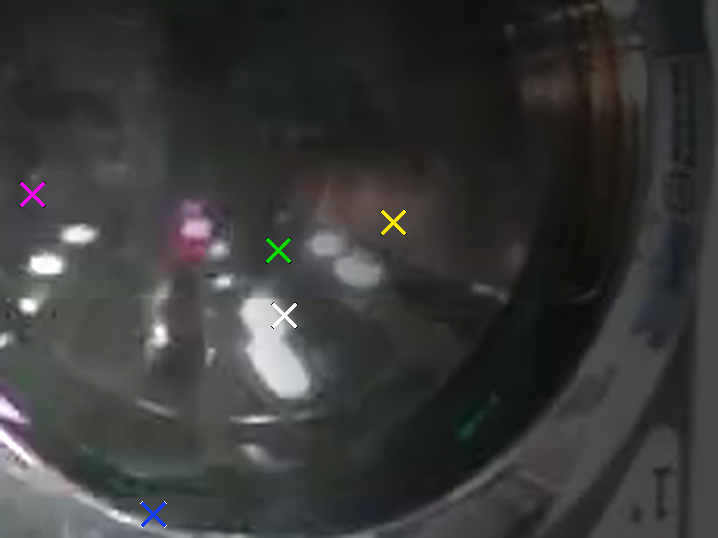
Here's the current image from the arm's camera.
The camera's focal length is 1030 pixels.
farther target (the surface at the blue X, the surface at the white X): the surface at the white X
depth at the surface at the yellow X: 0.625 m
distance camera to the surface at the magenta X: 0.524 m
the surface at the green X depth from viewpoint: 0.597 m
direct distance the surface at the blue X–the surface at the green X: 0.165 m
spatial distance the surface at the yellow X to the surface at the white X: 0.088 m
